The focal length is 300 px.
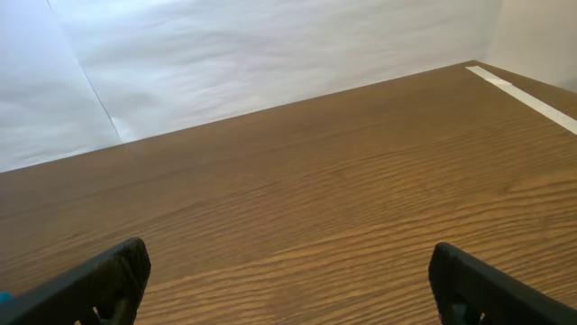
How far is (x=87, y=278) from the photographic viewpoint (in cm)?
7.2

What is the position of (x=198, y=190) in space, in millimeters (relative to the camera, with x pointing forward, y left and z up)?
(426, 130, -35)

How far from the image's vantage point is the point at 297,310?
25.8cm

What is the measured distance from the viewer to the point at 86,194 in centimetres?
46.7

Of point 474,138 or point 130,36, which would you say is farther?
point 130,36

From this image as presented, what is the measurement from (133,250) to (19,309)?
30 millimetres

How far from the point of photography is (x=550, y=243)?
270 mm

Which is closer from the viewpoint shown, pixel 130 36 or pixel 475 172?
pixel 475 172

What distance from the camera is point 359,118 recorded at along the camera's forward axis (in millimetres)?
520

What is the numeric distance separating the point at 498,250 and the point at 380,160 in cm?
17.9

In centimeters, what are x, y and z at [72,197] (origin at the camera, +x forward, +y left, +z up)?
(46.6, 34.6, -5.0)

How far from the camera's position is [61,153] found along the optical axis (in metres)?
0.59

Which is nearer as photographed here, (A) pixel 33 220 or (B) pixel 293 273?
(B) pixel 293 273

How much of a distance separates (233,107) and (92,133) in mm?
284

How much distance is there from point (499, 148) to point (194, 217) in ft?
1.36

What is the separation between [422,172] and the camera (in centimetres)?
37.8

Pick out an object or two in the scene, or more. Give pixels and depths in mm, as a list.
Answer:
- white tape strip (522, 95): 492 mm

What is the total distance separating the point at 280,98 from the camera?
0.62m
